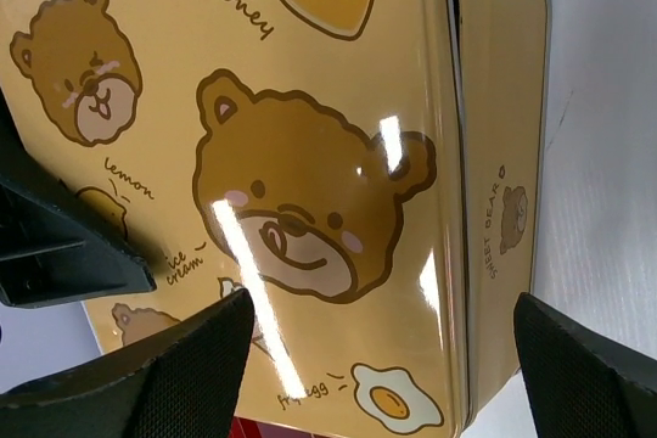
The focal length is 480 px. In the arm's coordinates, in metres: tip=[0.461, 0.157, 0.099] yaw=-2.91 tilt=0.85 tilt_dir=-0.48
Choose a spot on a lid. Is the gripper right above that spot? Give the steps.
Lid: pixel (305, 200)
Spot straight below the gripper: (386, 302)
Offset right in the picture ≈ -0.027 m
Offset up in the picture ≈ 0.030 m
Picture right, in the arm's axes = (cos(yaw), sin(yaw)) = (cos(-2.91), sin(-2.91)) = (-0.973, -0.230)
Picture up, in the arm's axes = (-sin(yaw), cos(yaw)) = (0.230, -0.973)
Move = offset right × picture right + offset up × picture up = -0.027 × (-0.973, -0.230) + 0.030 × (0.230, -0.973) = (0.033, -0.023) m
New position = tip + move = (0.461, 0.157) + (0.033, -0.023) = (0.494, 0.134) m
Distance to move = √(0.033² + (-0.023)²) = 0.040 m
Lined up (within 0.02 m)? 0.040 ≥ 0.02, so no
